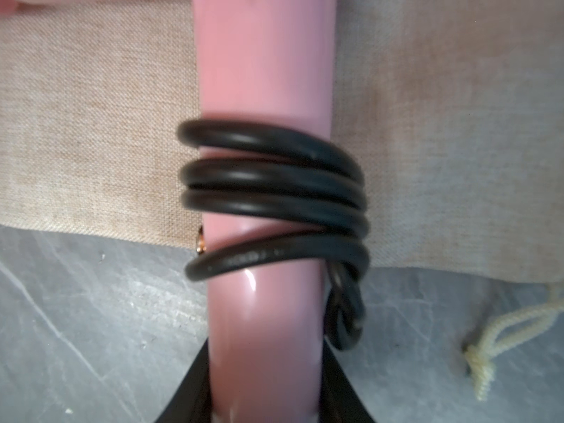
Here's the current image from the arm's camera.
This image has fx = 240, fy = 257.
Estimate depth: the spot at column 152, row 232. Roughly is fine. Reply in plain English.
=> I'd say 10 cm.
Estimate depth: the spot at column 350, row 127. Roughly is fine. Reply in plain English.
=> I'd say 10 cm.
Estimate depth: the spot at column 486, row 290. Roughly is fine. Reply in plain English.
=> I'd say 11 cm.
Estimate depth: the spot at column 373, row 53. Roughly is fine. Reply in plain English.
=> I'd say 9 cm.
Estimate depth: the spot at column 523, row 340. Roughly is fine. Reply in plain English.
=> I'd say 11 cm.
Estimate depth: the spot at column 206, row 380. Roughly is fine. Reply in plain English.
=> I'd say 7 cm.
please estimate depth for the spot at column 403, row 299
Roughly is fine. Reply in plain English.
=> Estimated at 10 cm.
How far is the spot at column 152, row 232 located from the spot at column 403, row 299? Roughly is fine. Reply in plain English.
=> Approximately 11 cm.
